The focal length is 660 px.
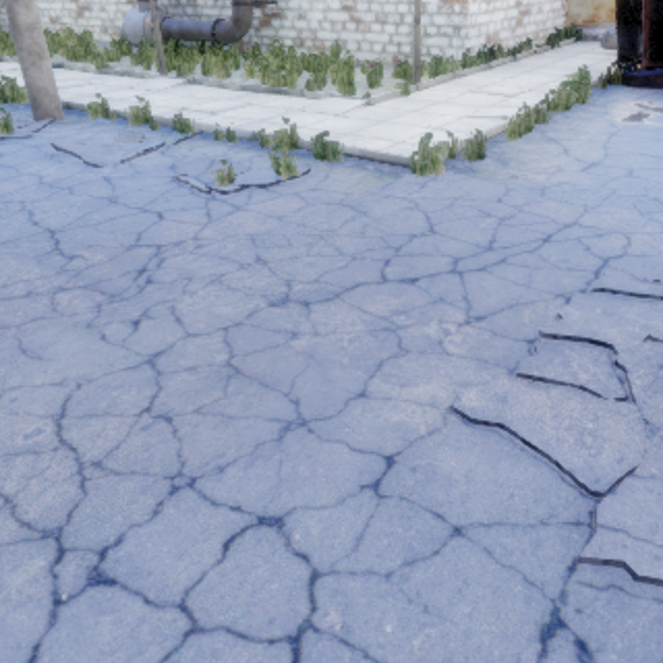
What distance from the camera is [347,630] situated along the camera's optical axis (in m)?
2.88

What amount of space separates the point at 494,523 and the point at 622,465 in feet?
2.74

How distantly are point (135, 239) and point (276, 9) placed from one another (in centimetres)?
1426

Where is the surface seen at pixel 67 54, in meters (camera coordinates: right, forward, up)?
(-7.32, 18.95, 7.79)

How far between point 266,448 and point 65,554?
113cm

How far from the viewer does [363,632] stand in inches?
113

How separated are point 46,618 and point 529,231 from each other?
530 cm

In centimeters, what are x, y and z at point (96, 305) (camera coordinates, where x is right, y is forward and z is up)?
(-192, 570, 23)

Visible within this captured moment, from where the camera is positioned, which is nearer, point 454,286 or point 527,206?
point 454,286

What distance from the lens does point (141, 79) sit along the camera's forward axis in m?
16.0

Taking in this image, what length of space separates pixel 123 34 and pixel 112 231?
1695 cm

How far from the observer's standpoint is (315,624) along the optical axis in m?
2.92

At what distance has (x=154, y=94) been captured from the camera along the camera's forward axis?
14.2 meters

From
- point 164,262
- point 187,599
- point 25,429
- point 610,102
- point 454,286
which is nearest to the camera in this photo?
point 187,599

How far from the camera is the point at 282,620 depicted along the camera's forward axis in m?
2.96

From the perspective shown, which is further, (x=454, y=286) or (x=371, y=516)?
(x=454, y=286)

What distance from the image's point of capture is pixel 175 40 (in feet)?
66.0

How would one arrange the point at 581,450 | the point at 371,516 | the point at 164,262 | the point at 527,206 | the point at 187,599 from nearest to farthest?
the point at 187,599
the point at 371,516
the point at 581,450
the point at 164,262
the point at 527,206

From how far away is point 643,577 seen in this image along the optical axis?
2.85 metres

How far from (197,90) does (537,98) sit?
7230 mm

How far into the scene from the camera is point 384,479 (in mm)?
3647

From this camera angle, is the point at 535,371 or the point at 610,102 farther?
the point at 610,102

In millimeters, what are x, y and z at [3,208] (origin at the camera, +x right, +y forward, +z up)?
(-3780, 8035, 1456)
